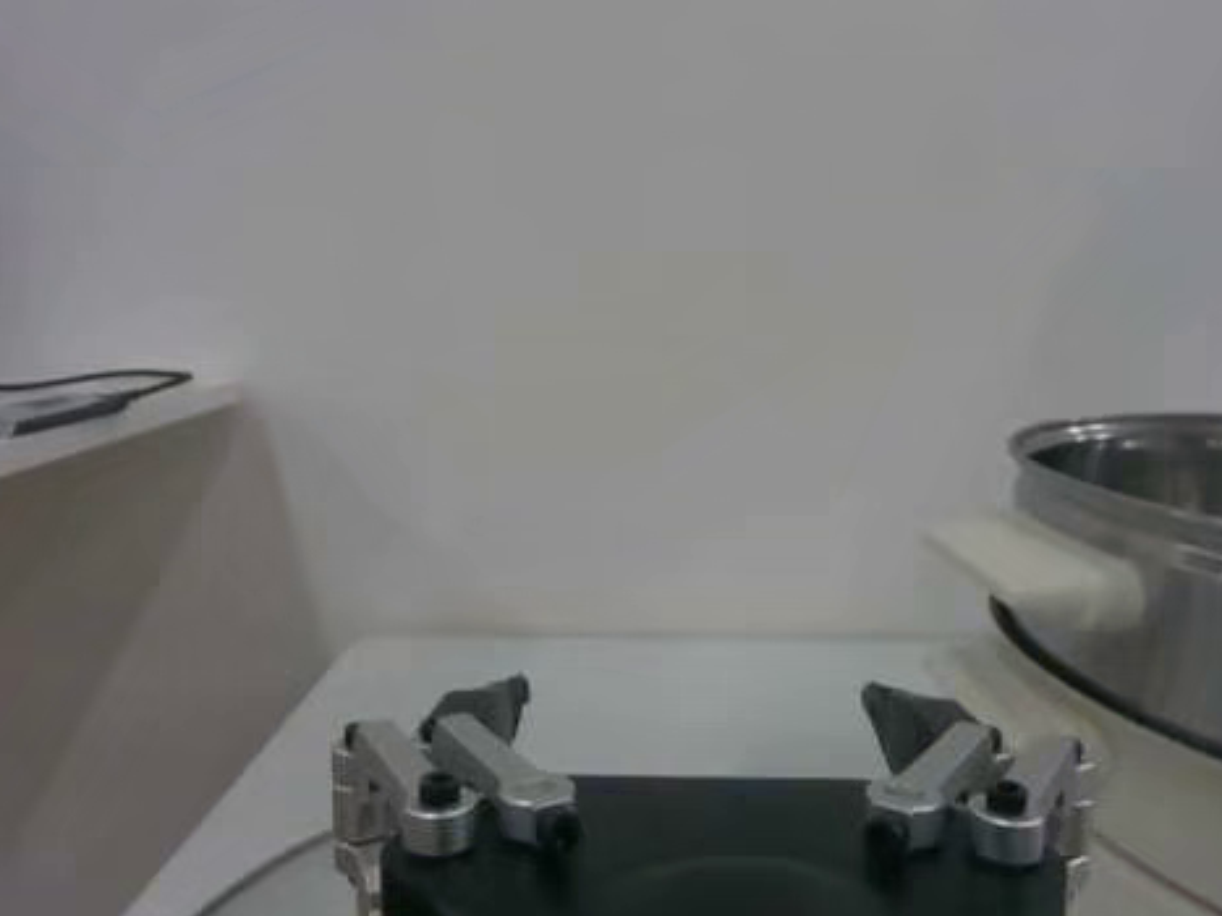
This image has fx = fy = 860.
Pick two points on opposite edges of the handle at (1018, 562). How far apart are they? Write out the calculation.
Real span ~ 8.1 cm
Edge pixels: (940, 527), (1140, 618)
Span in pixels = sqrt((1140 - 940)**2 + (618 - 527)**2) = 220 px
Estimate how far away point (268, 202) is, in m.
0.629
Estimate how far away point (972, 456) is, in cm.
67.0
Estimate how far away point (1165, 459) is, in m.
0.440
